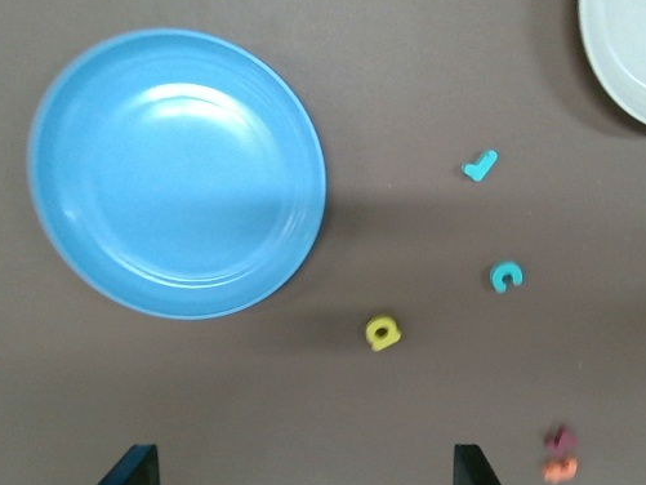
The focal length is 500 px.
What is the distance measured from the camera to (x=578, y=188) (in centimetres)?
38.6

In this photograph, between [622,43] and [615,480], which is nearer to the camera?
[622,43]

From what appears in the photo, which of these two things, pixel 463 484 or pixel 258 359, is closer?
pixel 463 484

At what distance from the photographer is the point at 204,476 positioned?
1.410 ft

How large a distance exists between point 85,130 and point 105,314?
5.45 inches

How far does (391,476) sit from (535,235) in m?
0.247

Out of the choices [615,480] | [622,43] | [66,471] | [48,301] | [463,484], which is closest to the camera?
[463,484]

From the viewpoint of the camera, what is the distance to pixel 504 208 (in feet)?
1.268

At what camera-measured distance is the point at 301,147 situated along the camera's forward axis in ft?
1.154

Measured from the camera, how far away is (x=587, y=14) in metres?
0.339

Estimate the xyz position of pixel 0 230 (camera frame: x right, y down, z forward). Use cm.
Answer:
(-23.5, -0.9, 37.1)

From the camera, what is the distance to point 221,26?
0.347m

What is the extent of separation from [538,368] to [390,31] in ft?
0.982

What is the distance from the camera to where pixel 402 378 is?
0.417m

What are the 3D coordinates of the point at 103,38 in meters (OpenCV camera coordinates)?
(-0.147, -0.137, 0.345)

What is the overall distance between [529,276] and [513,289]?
0.053 ft

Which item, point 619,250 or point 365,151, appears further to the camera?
point 619,250

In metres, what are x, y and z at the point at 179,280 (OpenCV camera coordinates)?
(-0.107, 0.029, 0.377)

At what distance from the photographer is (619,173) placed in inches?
15.12

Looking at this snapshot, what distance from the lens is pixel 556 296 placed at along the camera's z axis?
15.98 inches

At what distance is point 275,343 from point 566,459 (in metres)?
0.294

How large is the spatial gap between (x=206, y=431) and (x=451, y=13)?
37.7 cm

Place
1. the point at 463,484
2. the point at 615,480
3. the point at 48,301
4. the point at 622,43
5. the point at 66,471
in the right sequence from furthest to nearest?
the point at 615,480, the point at 66,471, the point at 48,301, the point at 622,43, the point at 463,484
